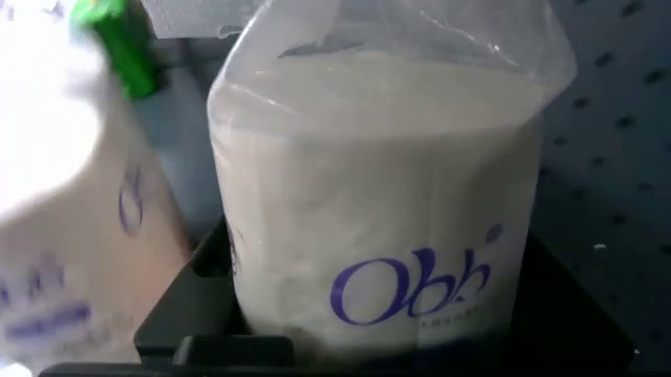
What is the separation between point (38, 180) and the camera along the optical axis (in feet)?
0.362

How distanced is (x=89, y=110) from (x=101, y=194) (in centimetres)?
3.8

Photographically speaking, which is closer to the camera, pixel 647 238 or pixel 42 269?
pixel 42 269

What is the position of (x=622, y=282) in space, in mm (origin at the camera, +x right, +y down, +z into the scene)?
(174, 56, 206)

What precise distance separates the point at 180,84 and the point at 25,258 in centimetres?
50.0

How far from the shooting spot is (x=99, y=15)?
44.6cm

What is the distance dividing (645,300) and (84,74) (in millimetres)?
318

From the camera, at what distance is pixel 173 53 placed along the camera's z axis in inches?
21.00

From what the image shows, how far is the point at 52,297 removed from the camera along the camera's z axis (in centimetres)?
12.5

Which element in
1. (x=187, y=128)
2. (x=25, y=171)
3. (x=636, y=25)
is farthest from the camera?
(x=187, y=128)

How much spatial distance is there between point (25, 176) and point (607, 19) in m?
0.281

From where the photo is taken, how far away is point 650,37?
7.03 inches

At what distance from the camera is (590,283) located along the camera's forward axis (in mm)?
222

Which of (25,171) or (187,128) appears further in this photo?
(187,128)

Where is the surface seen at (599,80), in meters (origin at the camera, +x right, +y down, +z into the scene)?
(0.157, -0.064, 0.202)

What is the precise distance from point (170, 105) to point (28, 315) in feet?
1.385

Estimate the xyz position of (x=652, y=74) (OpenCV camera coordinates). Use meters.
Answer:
(0.168, -0.060, 0.181)

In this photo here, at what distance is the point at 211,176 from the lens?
36.6 cm

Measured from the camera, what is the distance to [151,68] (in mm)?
510

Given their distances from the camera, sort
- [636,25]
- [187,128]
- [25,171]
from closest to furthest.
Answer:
[25,171], [636,25], [187,128]

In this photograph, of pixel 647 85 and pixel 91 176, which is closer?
pixel 91 176

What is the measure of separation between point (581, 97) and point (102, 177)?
259 millimetres

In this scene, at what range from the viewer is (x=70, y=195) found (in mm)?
115
